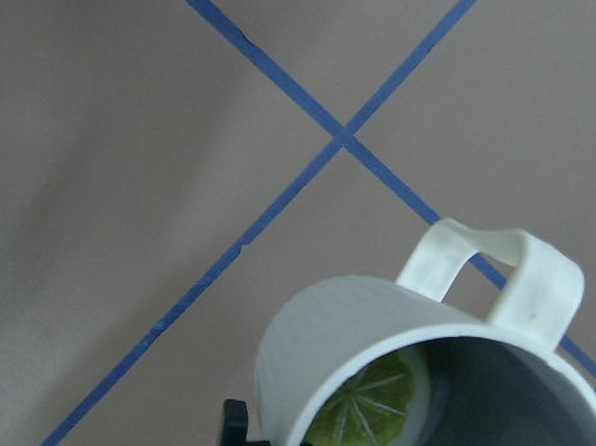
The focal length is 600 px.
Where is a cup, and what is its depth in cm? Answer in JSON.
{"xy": [496, 397], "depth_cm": 21.6}
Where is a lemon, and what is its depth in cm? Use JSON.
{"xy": [372, 419], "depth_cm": 23.6}
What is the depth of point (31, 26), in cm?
33.6
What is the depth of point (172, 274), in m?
0.414
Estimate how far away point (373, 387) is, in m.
0.236
